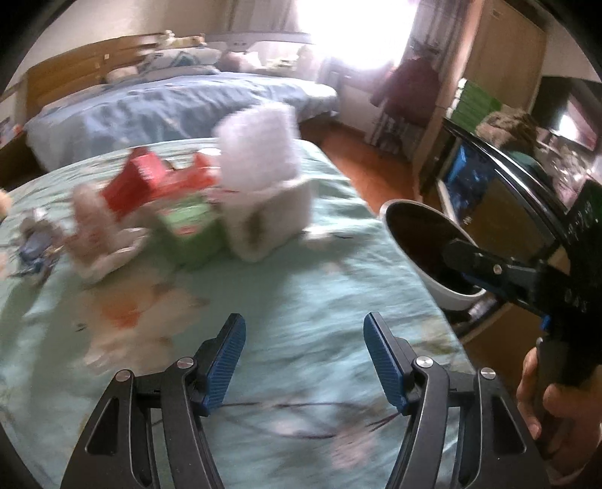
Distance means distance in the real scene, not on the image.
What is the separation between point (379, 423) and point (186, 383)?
0.125m

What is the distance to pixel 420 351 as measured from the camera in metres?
0.164

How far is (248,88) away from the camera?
660 mm

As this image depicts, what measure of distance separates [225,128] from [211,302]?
13.2 cm

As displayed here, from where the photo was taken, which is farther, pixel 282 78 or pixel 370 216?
pixel 282 78

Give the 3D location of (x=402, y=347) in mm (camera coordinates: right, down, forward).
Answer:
(39, 35, 83)

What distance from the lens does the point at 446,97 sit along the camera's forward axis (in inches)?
46.85

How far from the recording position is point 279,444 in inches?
4.03

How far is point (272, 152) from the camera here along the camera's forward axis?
160 millimetres

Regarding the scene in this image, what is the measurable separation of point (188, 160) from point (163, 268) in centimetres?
19.6

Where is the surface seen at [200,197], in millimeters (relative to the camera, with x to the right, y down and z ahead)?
(-90, -53, 182)

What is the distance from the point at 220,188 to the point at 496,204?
25.43 inches

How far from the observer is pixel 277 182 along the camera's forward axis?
0.572 ft

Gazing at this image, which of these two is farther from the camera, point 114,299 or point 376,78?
point 376,78

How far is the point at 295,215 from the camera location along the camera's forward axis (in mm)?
195

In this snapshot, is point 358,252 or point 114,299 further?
point 358,252

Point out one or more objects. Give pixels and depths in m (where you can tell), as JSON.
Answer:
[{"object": "teal flowered cloth", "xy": [320, 286], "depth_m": 0.188}, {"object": "green carton", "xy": [188, 226], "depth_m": 0.160}, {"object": "blue wrapper", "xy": [36, 245]}, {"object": "red packet", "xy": [151, 181]}, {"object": "dark glass cabinet", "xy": [508, 211]}, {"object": "blue bed", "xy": [169, 109], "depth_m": 0.405}]

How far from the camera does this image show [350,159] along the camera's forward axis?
1.700 m
